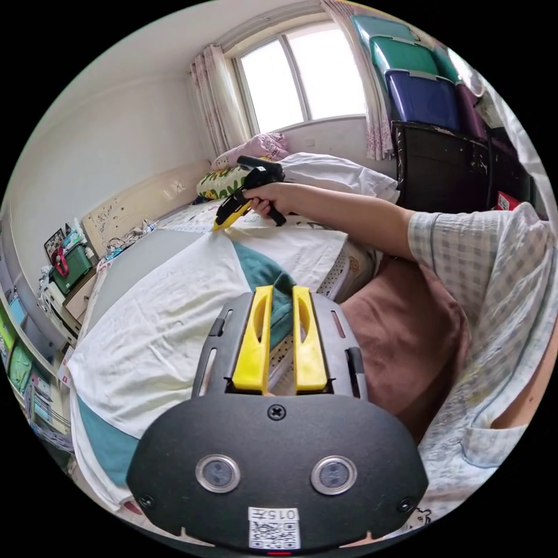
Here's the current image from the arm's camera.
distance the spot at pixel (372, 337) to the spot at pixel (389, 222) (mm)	227
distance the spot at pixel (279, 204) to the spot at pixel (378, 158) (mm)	1576
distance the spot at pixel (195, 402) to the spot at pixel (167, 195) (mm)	3102
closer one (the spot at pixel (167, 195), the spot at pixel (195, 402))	spot at pixel (195, 402)
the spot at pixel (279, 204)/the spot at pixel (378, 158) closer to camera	spot at pixel (279, 204)
